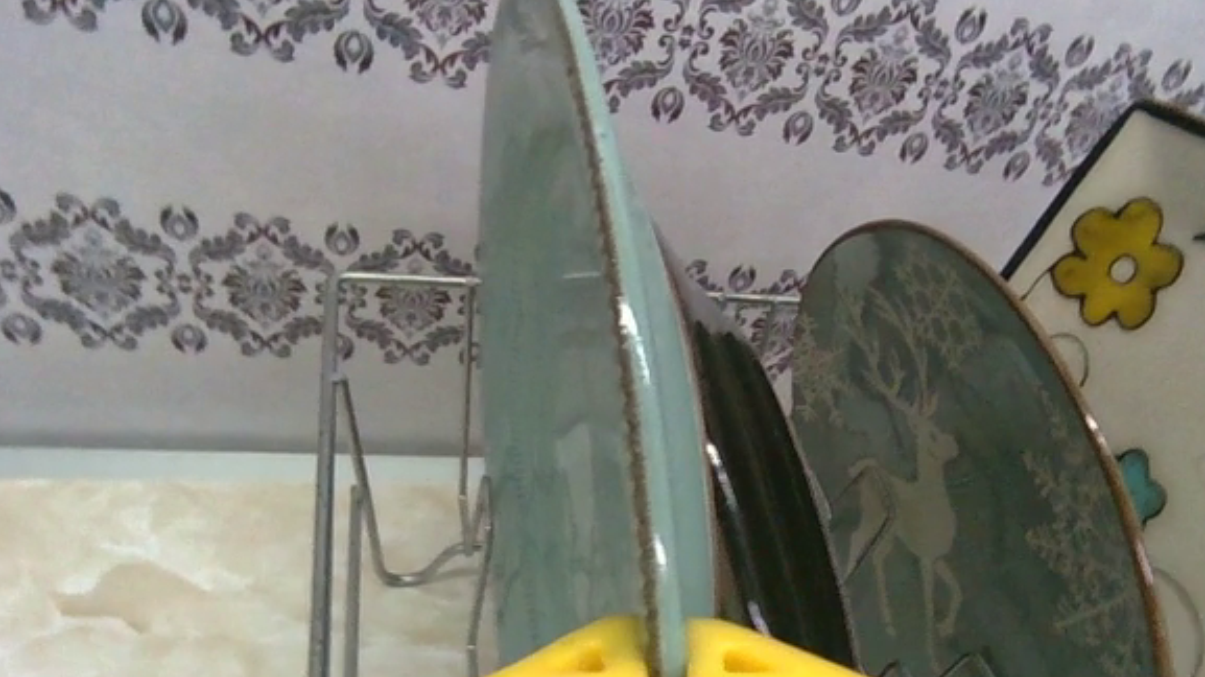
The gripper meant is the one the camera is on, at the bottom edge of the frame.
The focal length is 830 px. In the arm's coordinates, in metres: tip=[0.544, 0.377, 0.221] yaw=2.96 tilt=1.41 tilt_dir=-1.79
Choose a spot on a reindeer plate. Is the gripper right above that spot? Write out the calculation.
Reindeer plate: at (944, 494)
Going straight down, the gripper lands at: (657, 664)
Gap right in the picture ≈ 0.122 m
Gap up in the picture ≈ 0.140 m
Picture right, in the arm's axes = (cos(yaw), sin(yaw)) = (cos(2.96), sin(2.96)) = (-0.984, 0.181)
Picture up, in the arm's axes = (-sin(yaw), cos(yaw)) = (-0.181, -0.984)
Move = gap right · picture right + gap up · picture up = 0.122 · (-0.984, 0.181) + 0.140 · (-0.181, -0.984) = (-0.145, -0.116) m
New position = tip + move = (0.544, 0.377) + (-0.145, -0.116) = (0.399, 0.261) m
Distance to move = √((-0.145)² + (-0.116)²) = 0.186 m
Lined up (within 0.02 m)? 0.186 ≥ 0.02, so no
